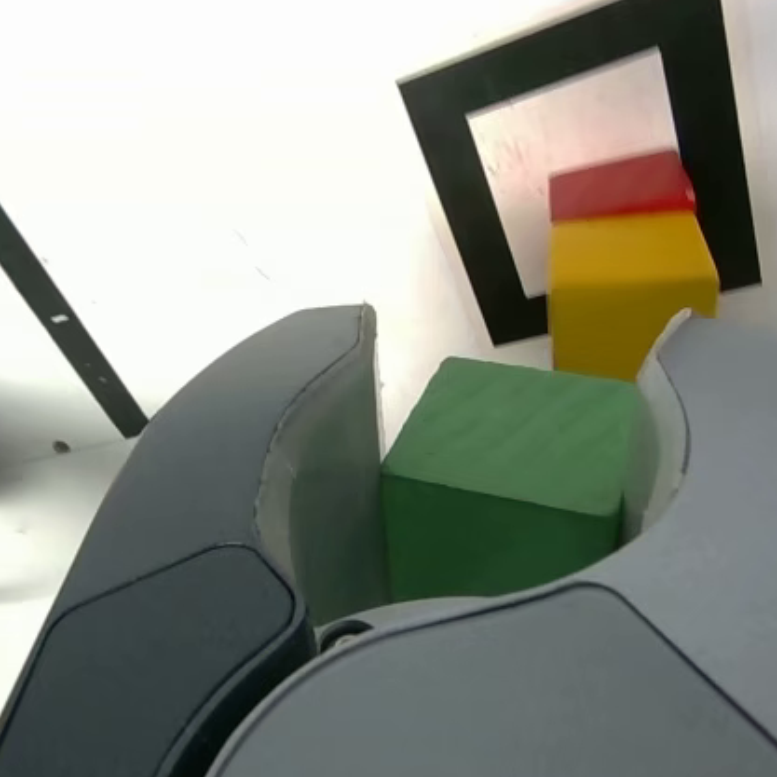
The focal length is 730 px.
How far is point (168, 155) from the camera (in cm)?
26.8
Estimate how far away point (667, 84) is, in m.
0.223
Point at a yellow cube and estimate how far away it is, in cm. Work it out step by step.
Location: (630, 271)
Edges: (548, 296), (716, 296)
Span in the image = 716 − 548 = 168 px
Physical span ≈ 4.0 cm
Depth = focal length × physical span / span in the image = 730 × 4.0 / 168 = 17.4 cm
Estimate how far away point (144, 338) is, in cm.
32.0
